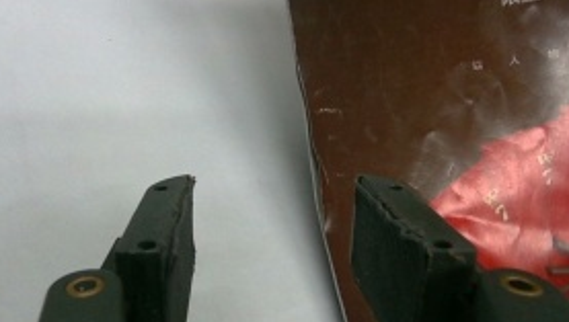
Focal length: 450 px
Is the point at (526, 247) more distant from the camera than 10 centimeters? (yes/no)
Yes

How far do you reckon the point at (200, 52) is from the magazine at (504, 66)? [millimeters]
About 125 millimeters.

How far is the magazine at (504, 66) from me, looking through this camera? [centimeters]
Close to 15.2 centimeters.

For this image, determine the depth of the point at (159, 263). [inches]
It's roughly 2.7 inches from the lens.

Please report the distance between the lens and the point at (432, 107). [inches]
6.4 inches.

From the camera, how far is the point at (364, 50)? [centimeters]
Roughly 17.1 centimeters from the viewpoint.

